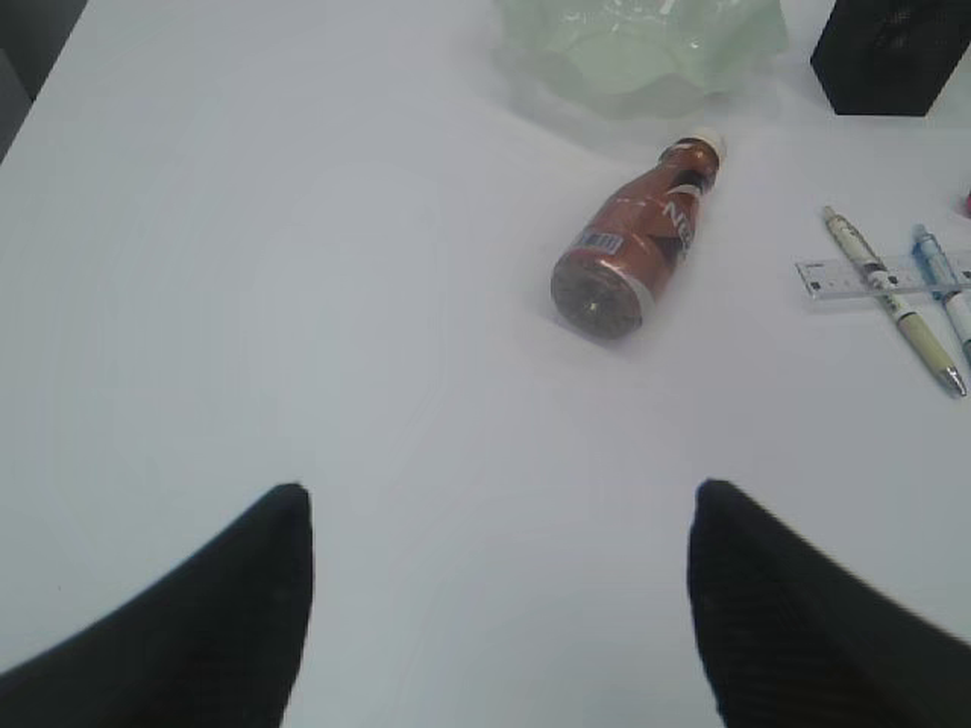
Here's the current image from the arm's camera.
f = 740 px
Measured left/right from the fingertips, the brown plastic coffee bottle sits 7 cm to the right.
For the fingertips to be even with the brown plastic coffee bottle, the arm must advance 27 cm.
